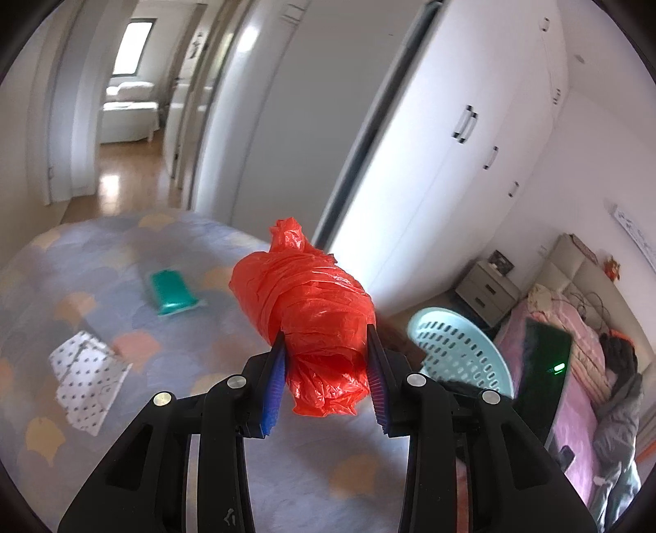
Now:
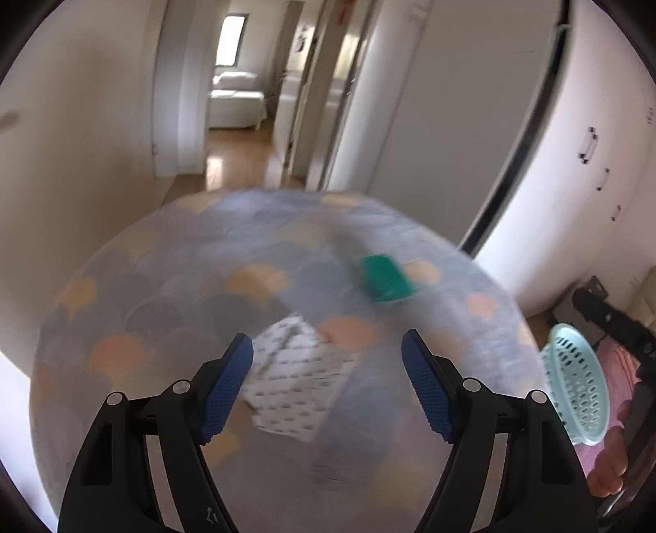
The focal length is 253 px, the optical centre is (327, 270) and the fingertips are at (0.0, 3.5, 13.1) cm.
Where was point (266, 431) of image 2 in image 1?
[76, 428]
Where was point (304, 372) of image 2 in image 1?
[97, 380]
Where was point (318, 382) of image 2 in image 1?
[104, 389]
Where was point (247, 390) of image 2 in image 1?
[57, 394]
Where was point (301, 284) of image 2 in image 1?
[105, 305]
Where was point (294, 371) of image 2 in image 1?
[89, 379]
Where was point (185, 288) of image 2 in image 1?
[31, 318]
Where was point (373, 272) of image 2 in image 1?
[156, 287]
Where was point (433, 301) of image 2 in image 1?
[225, 308]
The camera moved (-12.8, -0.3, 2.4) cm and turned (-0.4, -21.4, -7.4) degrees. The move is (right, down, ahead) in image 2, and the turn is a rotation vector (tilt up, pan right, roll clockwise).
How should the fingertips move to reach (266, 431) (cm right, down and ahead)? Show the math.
In image 1: (76, 428)
Lens distortion: too large to triangulate
Depth by eye ≈ 13.7 cm
Right of the camera ≈ -4.0 cm
Down from the camera ≈ 10.5 cm
Offset = (right, down, depth) - fingertips = (-4.0, 10.5, 13.7) - (0.0, 3.5, 13.1) = (-4.0, 7.0, 0.6) cm
Between the fingers? no
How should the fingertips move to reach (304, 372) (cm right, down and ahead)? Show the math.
In image 1: (97, 380)
Lens distortion: too large to triangulate
Depth by eye ≈ 17.0 cm
Right of the camera ≈ -1.6 cm
Down from the camera ≈ 7.2 cm
Offset = (right, down, depth) - fingertips = (-1.6, 7.2, 17.0) - (0.0, 3.5, 13.1) = (-1.6, 3.7, 3.9) cm
Between the fingers? no
